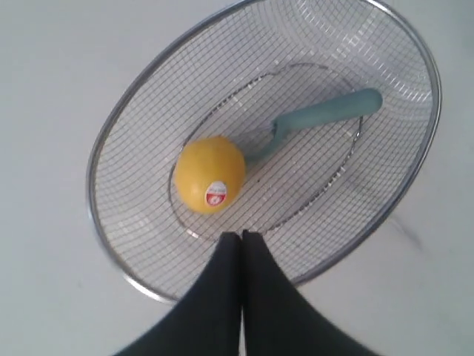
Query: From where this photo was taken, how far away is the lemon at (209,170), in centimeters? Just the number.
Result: 28.4
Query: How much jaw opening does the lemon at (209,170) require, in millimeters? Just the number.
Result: 57
